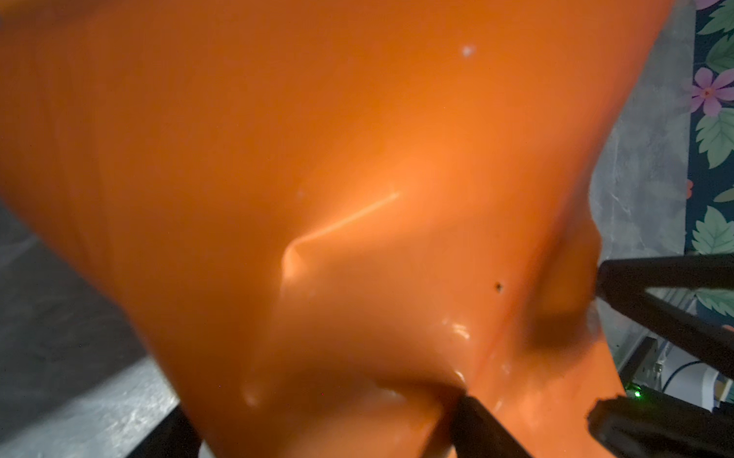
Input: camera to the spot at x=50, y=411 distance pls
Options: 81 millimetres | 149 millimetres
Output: 81 millimetres
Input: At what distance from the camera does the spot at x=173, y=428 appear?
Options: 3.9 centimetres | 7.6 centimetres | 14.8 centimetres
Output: 7.6 centimetres
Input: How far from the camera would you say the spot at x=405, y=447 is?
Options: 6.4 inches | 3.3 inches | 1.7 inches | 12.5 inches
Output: 3.3 inches
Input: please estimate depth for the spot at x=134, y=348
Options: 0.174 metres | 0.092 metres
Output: 0.092 metres
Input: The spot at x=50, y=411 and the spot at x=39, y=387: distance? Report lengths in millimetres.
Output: 8 millimetres
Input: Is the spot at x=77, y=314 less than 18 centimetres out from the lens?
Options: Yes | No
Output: Yes
